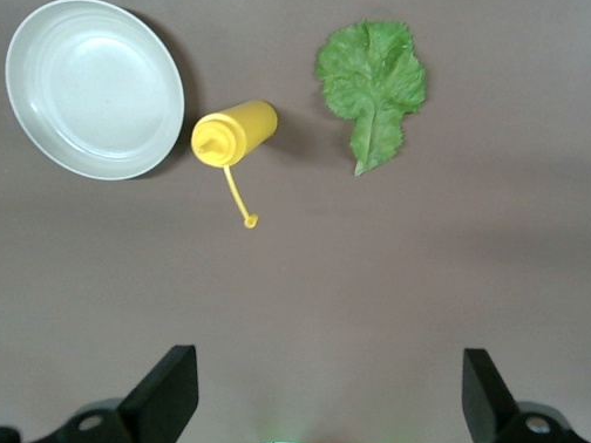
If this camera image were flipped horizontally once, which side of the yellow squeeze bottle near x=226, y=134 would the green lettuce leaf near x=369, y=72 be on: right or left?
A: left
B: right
A: left

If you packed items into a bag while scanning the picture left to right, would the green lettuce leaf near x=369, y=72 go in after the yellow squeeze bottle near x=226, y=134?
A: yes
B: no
A: yes

